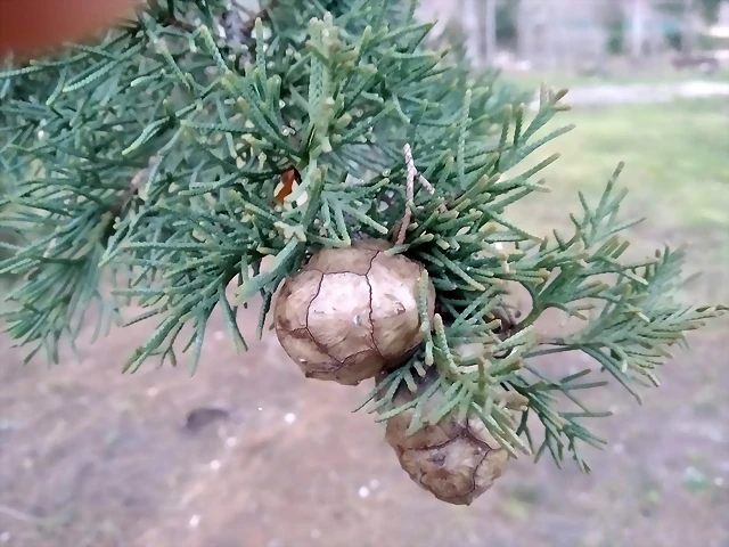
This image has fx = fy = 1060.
**Tell me how wide the brown cone located at (351, 312) is. Tell me briefly.**
The brown cone located at (351, 312) is roughly 3.0 centimeters across.

**What depth would a depth sensor at the camera report for the brown cone located at (351, 312)? Tell me briefly.**
The distance from the camera to the brown cone located at (351, 312) is 19.7 centimeters.

